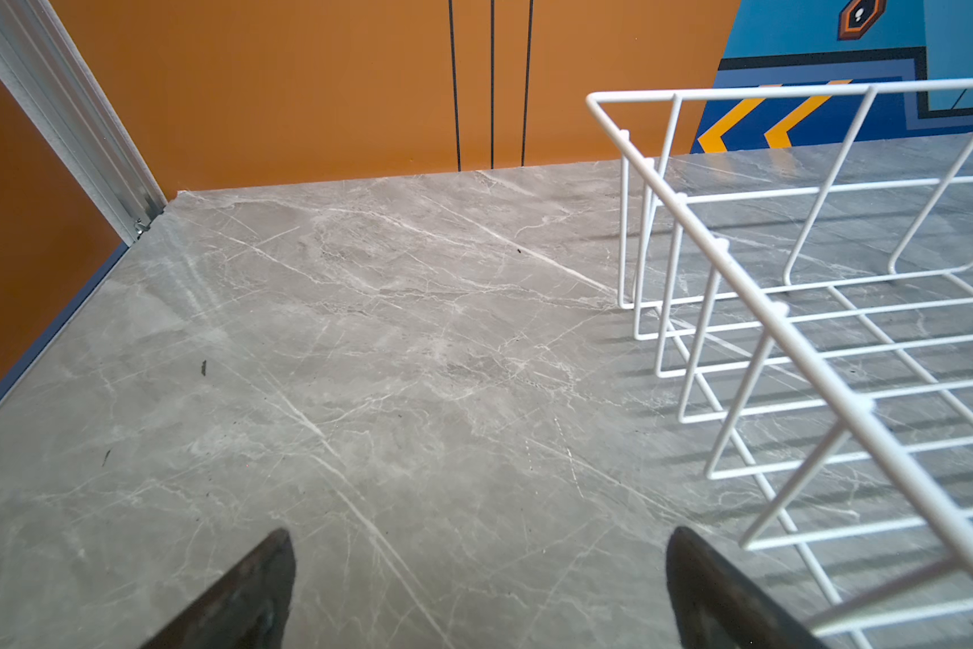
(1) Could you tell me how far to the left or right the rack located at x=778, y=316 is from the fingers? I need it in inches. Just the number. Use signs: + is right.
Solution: 2.8
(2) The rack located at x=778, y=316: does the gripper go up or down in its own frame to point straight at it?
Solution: up
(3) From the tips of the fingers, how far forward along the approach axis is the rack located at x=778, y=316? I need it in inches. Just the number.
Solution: 0.7
